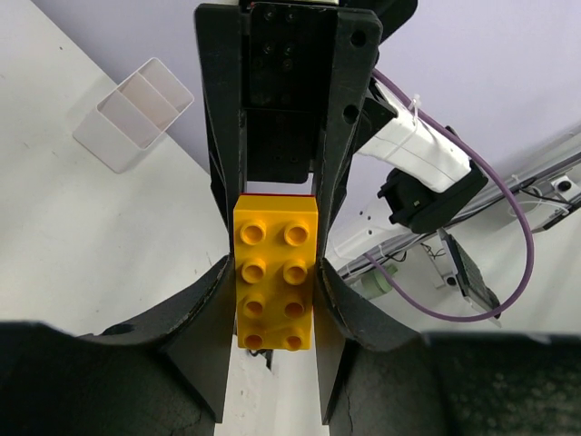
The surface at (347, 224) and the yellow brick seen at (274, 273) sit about 440 mm from each other.
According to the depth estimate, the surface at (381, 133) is 332 mm from the camera.
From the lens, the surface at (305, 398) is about 695 mm away.
